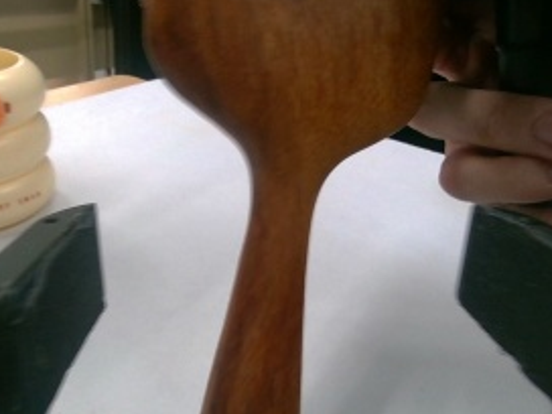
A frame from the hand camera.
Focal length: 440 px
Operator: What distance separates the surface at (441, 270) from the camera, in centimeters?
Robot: That's 31.4 cm.
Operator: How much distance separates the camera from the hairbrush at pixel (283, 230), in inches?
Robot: That's 4.3 in.
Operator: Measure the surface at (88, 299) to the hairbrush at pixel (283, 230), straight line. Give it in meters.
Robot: Roughly 0.048 m in a straight line.
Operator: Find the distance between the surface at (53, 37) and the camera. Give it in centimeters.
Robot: The surface at (53, 37) sits about 158.3 cm away.
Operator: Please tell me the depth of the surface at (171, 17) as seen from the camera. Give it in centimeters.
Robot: Close to 9.5 cm.
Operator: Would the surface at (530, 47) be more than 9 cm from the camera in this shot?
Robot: yes
